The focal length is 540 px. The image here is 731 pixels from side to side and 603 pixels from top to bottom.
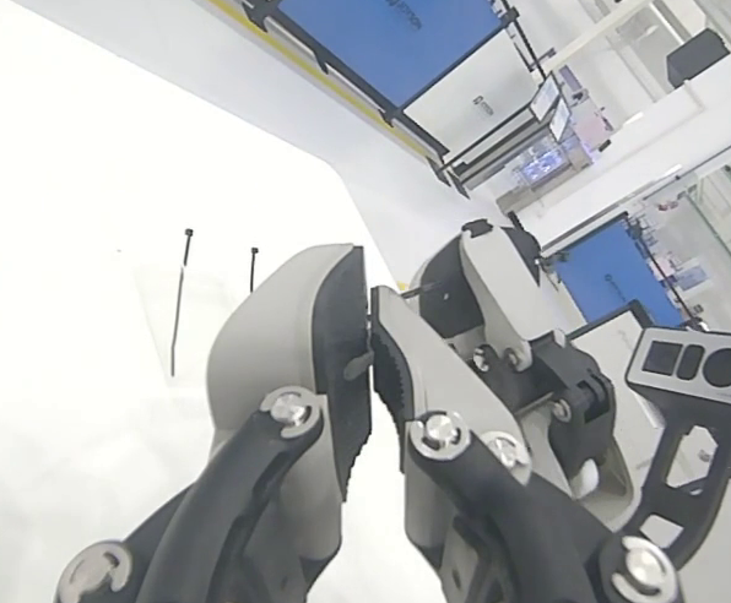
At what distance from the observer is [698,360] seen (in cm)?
25.5

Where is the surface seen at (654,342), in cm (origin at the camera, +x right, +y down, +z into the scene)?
(14.4, 1.8, 27.9)

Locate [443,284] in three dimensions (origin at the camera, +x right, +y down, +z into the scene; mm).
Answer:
(31, -8, 218)

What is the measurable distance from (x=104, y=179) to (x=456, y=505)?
1.217ft

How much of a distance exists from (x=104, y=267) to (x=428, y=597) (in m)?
0.348

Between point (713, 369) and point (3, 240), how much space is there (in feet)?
1.181

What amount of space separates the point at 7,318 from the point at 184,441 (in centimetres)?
12.1

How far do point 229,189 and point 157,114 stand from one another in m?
0.090

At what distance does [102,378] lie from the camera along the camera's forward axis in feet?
1.011

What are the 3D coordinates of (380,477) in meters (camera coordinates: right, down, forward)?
(0.012, 0.146, 0.481)

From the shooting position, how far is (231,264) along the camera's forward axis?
457 millimetres

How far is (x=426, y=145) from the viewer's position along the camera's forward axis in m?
3.411

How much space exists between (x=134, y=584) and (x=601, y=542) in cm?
6.2

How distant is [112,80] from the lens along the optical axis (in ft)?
1.400

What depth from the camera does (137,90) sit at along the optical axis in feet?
1.478

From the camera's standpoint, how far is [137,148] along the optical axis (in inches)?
16.46

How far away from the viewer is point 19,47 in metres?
0.359

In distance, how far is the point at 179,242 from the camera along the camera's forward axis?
411 mm
